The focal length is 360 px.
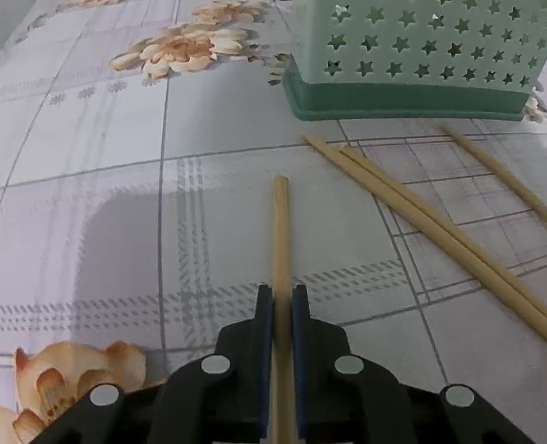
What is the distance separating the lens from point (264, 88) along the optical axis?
0.218 metres

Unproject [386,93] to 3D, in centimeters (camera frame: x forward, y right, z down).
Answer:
(19.3, 6.6, -7.5)

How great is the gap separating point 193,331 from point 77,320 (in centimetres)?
4.9

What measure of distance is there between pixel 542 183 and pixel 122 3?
0.440 metres

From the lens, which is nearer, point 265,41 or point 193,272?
point 193,272

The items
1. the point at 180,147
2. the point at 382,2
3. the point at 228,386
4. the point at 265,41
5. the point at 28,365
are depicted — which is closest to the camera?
the point at 228,386

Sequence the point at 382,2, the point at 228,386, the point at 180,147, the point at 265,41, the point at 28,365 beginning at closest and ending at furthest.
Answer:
1. the point at 228,386
2. the point at 28,365
3. the point at 382,2
4. the point at 180,147
5. the point at 265,41

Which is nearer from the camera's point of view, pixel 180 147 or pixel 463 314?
pixel 463 314

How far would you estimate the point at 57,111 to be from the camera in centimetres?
20.4

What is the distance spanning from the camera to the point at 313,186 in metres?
0.169

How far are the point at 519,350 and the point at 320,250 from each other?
10.0 cm

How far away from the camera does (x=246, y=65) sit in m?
0.236

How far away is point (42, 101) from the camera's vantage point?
0.696ft

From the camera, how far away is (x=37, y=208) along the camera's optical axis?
0.155m

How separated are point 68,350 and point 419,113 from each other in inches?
8.93

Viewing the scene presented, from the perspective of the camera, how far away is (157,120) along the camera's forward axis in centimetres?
19.7

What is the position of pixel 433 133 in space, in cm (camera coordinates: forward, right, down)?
(19.9, 9.8, -5.4)

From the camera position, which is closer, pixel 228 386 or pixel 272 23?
pixel 228 386

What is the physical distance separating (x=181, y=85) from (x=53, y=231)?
12.7 cm

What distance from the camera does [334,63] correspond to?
174mm

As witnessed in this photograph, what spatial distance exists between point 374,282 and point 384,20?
0.129 metres

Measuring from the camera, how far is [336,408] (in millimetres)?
70

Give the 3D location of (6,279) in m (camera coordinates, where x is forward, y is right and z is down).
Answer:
(0.130, -0.124, 0.028)
